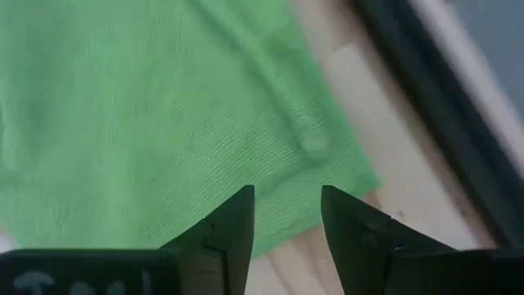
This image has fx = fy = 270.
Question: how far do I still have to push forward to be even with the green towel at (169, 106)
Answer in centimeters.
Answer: 5.9 cm

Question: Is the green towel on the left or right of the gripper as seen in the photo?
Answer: left

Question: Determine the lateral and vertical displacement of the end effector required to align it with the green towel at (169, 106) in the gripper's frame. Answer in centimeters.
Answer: left by 6.5 cm and up by 2.4 cm

